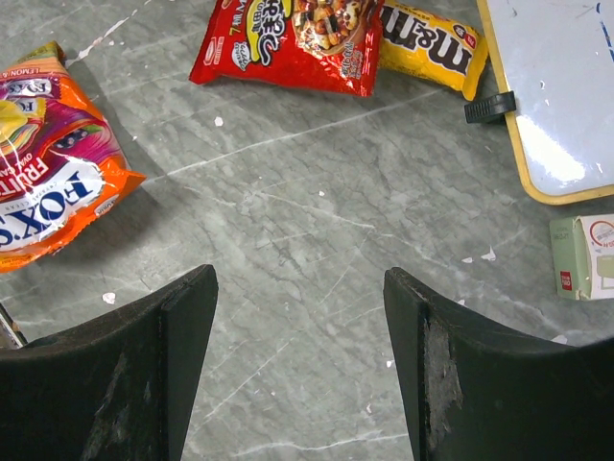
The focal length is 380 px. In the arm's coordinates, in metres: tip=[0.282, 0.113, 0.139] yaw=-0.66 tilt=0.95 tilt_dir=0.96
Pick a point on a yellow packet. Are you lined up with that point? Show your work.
Yellow packet: at (425, 45)
Spot straight below the gripper: (321, 262)
Gap right in the image: about 0.071 m
Gap up in the image: about 0.147 m
Image right, in the arm's axes = (cos(yaw), sin(yaw)) = (cos(-0.66), sin(-0.66)) = (0.790, -0.613)
Image up, in the arm's axes = (-sin(yaw), cos(yaw)) = (0.613, 0.790)
Move = gap right * image right + gap up * image up = 0.071 * (0.790, -0.613) + 0.147 * (0.613, 0.790) = (0.146, 0.073) m
Target = tip + move = (0.282, 0.113) + (0.146, 0.073) = (0.428, 0.186) m
Length of the move = sqrt(0.146^2 + 0.073^2) = 0.163 m
Lined up (within 0.02 m)? 0.163 >= 0.02, so no
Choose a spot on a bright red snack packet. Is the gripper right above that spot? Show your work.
Bright red snack packet: at (299, 43)
Spot straight below the gripper: (321, 262)
Gap right in the image: about -0.012 m
Gap up in the image: about 0.139 m
Image right, in the arm's axes = (cos(yaw), sin(yaw)) = (cos(-0.66), sin(-0.66)) = (0.790, -0.613)
Image up, in the arm's axes = (-sin(yaw), cos(yaw)) = (0.613, 0.790)
Move = gap right * image right + gap up * image up = -0.012 * (0.790, -0.613) + 0.139 * (0.613, 0.790) = (0.076, 0.117) m
Target = tip + move = (0.282, 0.113) + (0.076, 0.117) = (0.358, 0.230) m
Length of the move = sqrt(0.076^2 + 0.117^2) = 0.140 m
Lined up (within 0.02 m)? 0.140 >= 0.02, so no
